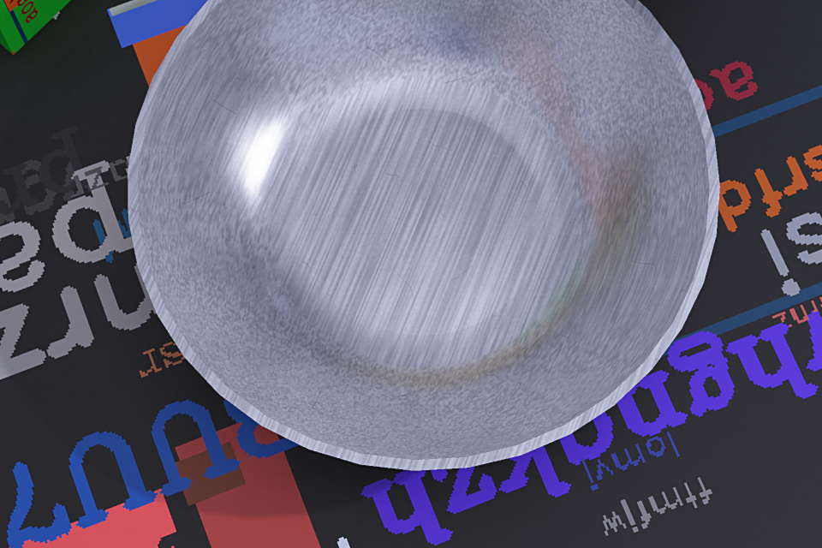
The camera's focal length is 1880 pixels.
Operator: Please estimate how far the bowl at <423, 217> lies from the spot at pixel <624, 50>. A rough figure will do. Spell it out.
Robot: Eight centimetres
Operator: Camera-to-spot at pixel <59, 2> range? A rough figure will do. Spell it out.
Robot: Sixty centimetres
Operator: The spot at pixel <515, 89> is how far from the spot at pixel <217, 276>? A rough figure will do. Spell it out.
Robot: Eleven centimetres
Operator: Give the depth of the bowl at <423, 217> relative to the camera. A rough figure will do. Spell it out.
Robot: Fifty-eight centimetres
